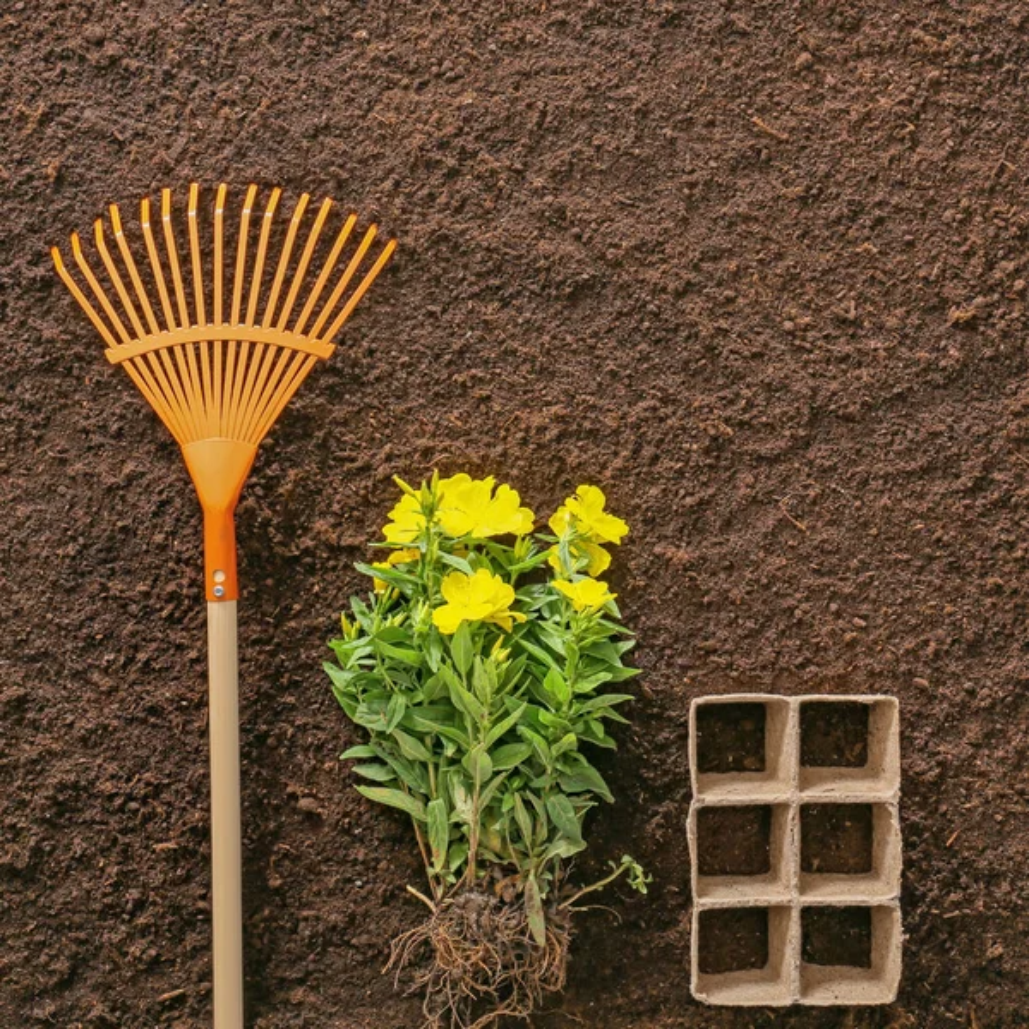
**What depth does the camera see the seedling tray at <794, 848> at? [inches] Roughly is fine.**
36 inches

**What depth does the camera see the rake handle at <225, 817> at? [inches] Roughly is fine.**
36 inches

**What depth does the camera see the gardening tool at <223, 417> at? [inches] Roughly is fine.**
36 inches

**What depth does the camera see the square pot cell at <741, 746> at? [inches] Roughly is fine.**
37 inches

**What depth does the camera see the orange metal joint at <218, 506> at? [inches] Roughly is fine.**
36 inches

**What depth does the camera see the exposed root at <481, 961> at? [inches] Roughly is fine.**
36 inches

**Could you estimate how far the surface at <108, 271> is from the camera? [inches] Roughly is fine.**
37 inches

